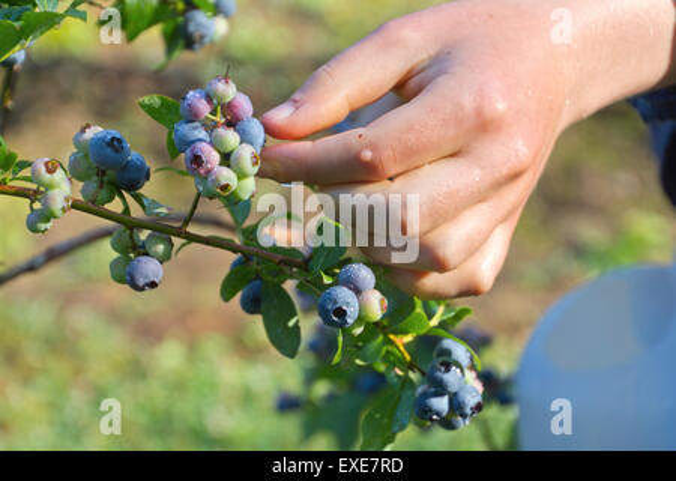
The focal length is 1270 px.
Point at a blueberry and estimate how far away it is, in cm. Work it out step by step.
Position in the image: (338, 307)
Endpoints: (328, 289), (347, 326)
Size in pixels = √((347 - 328)² + (326 - 289)²) = 42 px
Actual size ≈ 1.5 cm
Depth = focal length × actual size / size in pixels = 1270 × 1.5 / 42 = 45.4 cm
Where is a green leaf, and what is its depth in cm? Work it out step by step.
Position in the image: (281, 319)
Endpoints: (269, 283), (292, 356)
Size in pixels = √((292 - 269)² + (356 - 283)²) = 77 px
Actual size ≈ 2.9 cm
Depth = focal length × actual size / size in pixels = 1270 × 2.9 / 77 = 47.8 cm
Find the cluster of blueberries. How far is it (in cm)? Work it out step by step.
Position in the image: (220, 140)
Endpoints: (209, 81), (233, 200)
Size in pixels = √((233 - 209)² + (200 - 81)²) = 121 px
Actual size ≈ 4.1 cm
Depth = focal length × actual size / size in pixels = 1270 × 4.1 / 121 = 43.0 cm
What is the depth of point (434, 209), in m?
0.471
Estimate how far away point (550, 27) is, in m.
0.505
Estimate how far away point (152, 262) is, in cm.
44.6
